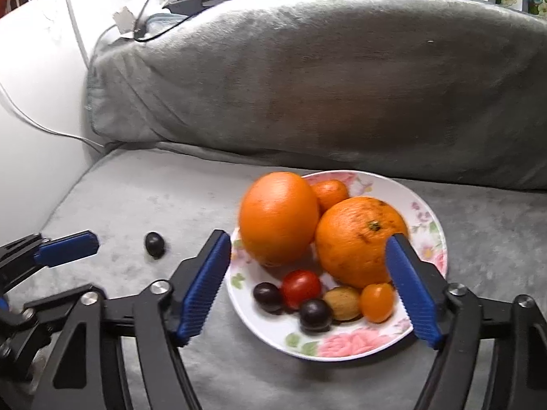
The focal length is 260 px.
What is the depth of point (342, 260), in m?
0.172
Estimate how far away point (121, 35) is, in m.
0.395
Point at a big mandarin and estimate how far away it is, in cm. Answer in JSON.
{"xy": [352, 234], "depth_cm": 17.4}
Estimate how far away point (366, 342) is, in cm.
14.2
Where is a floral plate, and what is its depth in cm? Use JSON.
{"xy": [354, 339], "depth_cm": 14.9}
